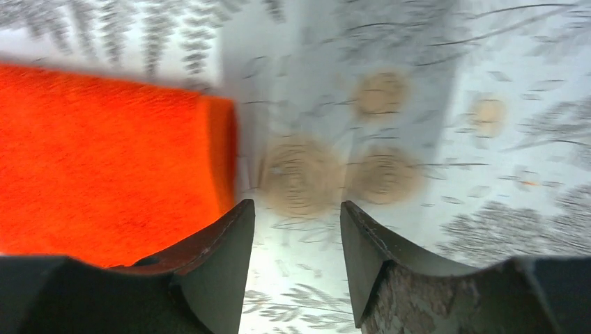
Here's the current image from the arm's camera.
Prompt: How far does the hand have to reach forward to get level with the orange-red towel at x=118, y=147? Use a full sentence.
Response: Measured along the approach axis, the fingertips are short of the orange-red towel at x=118, y=147 by 0.024 meters.

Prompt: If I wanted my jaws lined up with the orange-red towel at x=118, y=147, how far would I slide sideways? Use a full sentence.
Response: The sideways correction needed to align the end effector with the orange-red towel at x=118, y=147 is 0.091 meters left.

